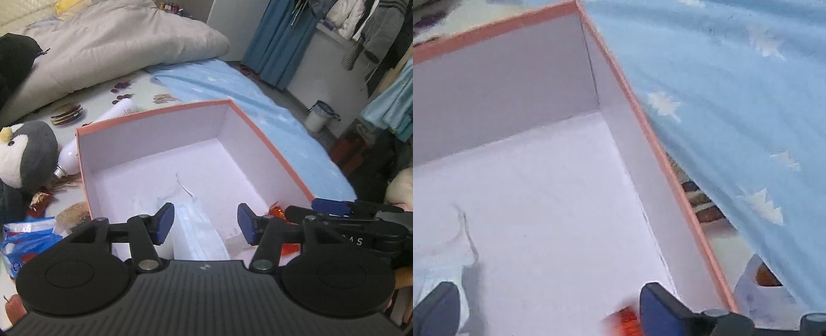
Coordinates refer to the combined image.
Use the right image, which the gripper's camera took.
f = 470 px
Looking at pixel (747, 108) and pixel (577, 213), what sits nearer the lens is pixel (577, 213).
As for pixel (676, 186) and the blue sheet at pixel (825, 94), the farther away is the blue sheet at pixel (825, 94).
Between pixel (421, 226) and pixel (664, 177), the more distant from the lens is pixel (421, 226).
In the depth comparison of pixel (549, 274) and pixel (546, 133), the closer one is pixel (549, 274).
Taking depth into account, pixel (664, 177) and the blue sheet at pixel (825, 94) are 26.4 cm apart.
